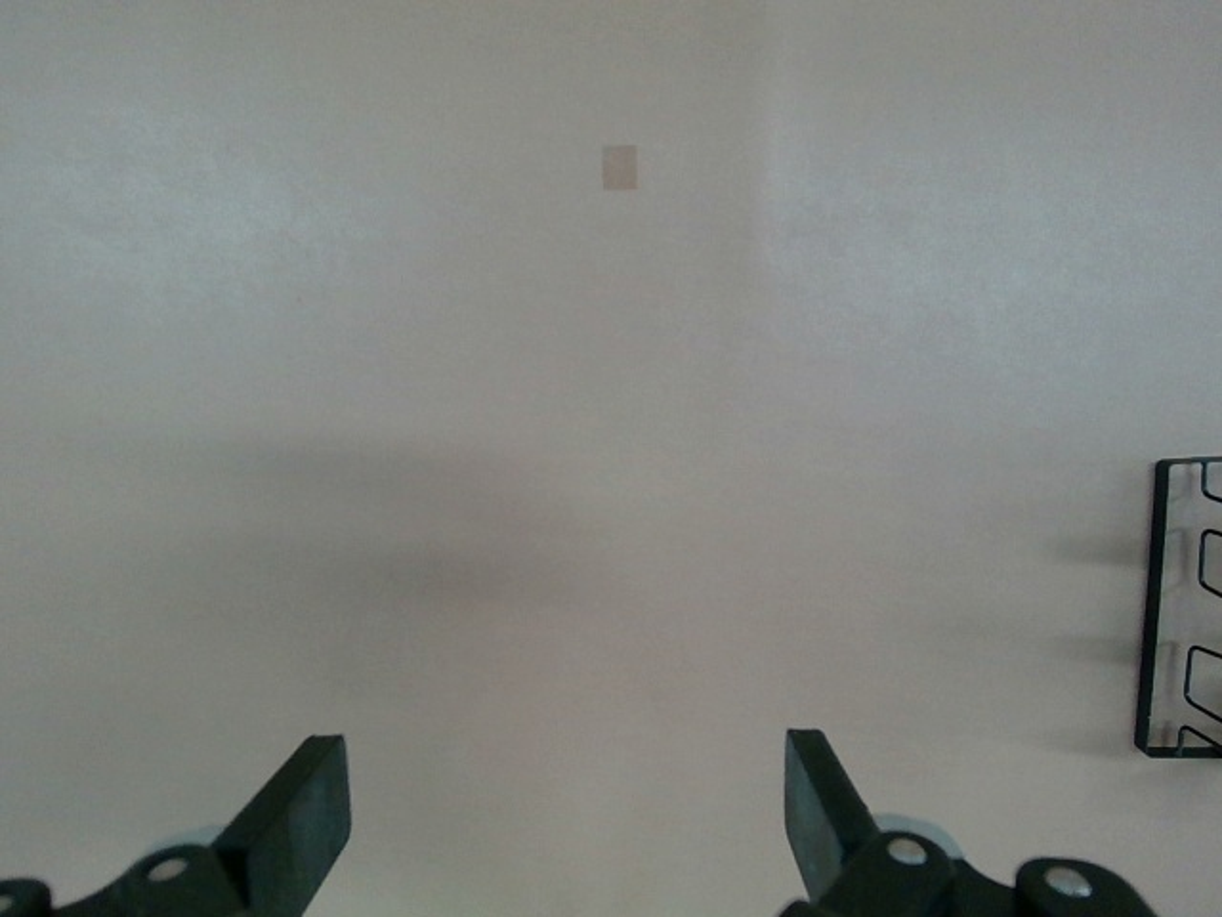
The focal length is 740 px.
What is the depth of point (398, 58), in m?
0.51
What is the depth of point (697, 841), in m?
0.59
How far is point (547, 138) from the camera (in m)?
0.52
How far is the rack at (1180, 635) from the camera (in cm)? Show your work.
True span ≈ 22.7 cm
Opposite edges: (1178, 459), (1178, 757)
Apparent span = 757 − 459 = 298 px
Distance = focal length × true span ÷ apparent span = 740 × 22.7 ÷ 298 = 56.4 cm
